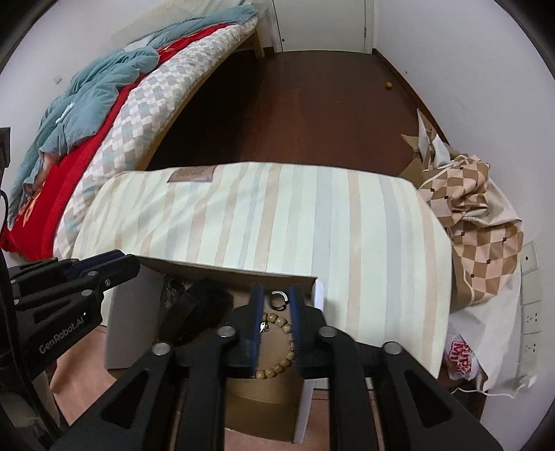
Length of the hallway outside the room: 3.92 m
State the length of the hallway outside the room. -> 3.92 m
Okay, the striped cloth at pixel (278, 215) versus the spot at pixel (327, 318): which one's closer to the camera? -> spot at pixel (327, 318)
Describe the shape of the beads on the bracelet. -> The beads are small and round.
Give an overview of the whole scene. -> An open box holding a few small items sits on a striped cloth surface, with black gripper parts in front of it. A bed with a red and blue cover is at the upper left, and a dark floor leads to a pale door at the back. A checkered bag or cloth and a white power strip are on the right.
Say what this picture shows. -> A gripper is held over an open box of small accessories on a striped surface in a bedroom.
